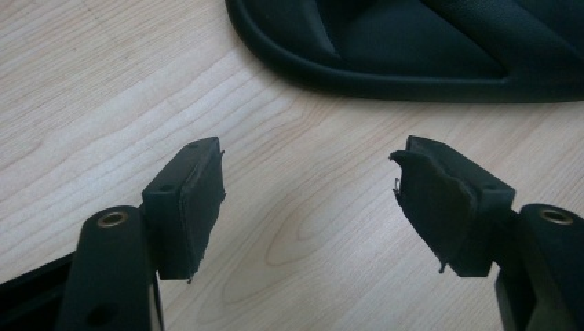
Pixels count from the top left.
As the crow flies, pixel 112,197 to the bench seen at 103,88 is 6.5 centimetres.
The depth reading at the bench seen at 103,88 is 17.5 centimetres.
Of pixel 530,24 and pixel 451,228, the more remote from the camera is pixel 530,24.
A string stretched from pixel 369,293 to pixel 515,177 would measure 12.0 centimetres.
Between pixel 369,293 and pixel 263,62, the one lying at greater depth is pixel 263,62.
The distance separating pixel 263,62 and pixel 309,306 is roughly 14.6 centimetres.
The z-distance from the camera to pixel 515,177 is 18.8 centimetres.
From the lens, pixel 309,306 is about 15.9 centimetres away.
